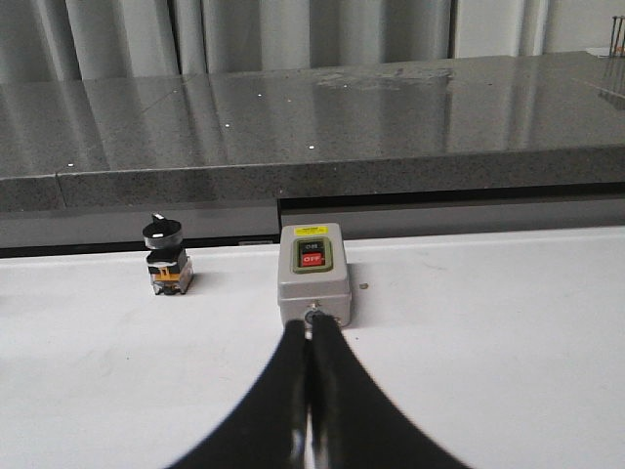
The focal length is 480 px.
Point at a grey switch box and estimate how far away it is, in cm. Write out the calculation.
Pixel: (313, 280)
Edges: (278, 274), (347, 274)
Size in the image = 347 - 278 = 69 px
True size ≈ 5.5 cm
Distance = focal length · true size / size in the image = 480 · 5.5 / 69 = 38.3 cm
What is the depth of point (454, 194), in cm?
52.0
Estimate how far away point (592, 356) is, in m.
0.352
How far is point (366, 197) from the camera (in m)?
0.528
